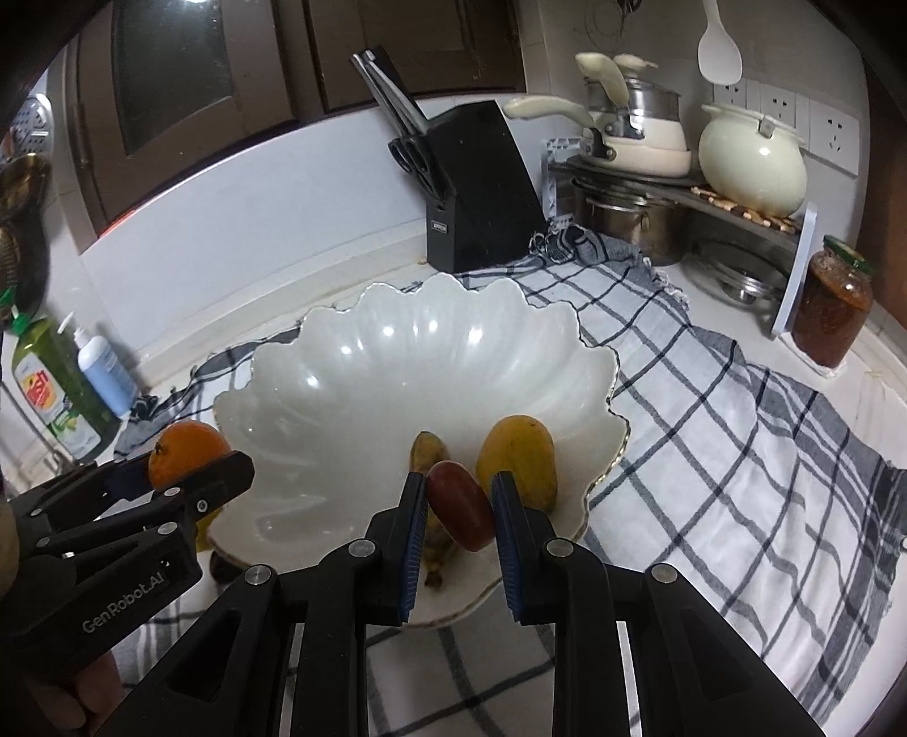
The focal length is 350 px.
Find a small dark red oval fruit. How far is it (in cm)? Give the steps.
Location: (458, 500)
Edge pixels: (438, 519), (482, 490)
Span in the image = √((482 − 438)² + (519 − 490)²) = 53 px
Real span ≈ 1.8 cm
Depth = focal length × real span ÷ span in the image = 350 × 1.8 ÷ 53 = 11.9 cm
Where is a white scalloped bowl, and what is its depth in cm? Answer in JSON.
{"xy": [329, 415], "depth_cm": 28.8}
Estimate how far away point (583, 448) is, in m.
0.20
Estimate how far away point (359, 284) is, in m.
0.49
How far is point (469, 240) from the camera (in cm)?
41.5
